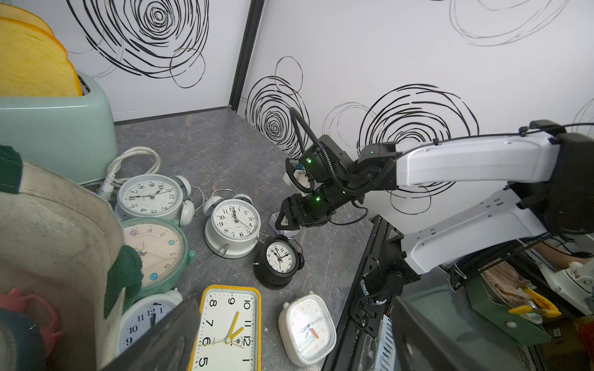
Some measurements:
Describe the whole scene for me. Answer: A grey surface holds a group of alarm clocks in different shapes and colours, next to a pale green toaster and a fabric container. A white and black robot arm with a black gripper reaches in from the right. The white walls behind have black scribbled circle patterns.
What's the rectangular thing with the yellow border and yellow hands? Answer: It's a clock with a white face.
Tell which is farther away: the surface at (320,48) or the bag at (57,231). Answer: the surface at (320,48)
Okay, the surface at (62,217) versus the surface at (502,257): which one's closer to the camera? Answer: the surface at (62,217)
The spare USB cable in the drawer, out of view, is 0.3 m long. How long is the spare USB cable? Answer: The spare USB cable is 0.3 m long.
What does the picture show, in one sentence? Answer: A robot arm reaches over a grey surface with several alarm clocks on it, beside a toaster and a fabric container.
